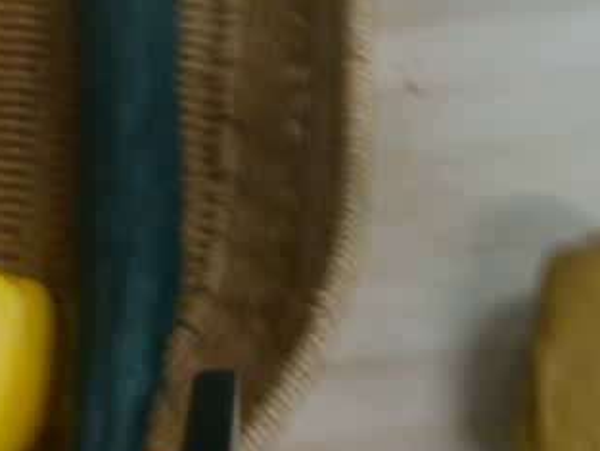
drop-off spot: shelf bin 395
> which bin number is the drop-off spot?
bin 395
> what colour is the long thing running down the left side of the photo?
it's a dark teal blue-green.
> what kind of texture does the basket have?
a ribbed, woven texture
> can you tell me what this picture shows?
it's a blurry close-up of a brown woven basket on a pale surface, with a long dark teal thing and part of something bright yellow on the left, a dark tip at the bottom and a mustard-coloured object at the right edge.
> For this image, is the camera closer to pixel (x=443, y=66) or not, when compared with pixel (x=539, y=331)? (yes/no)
No
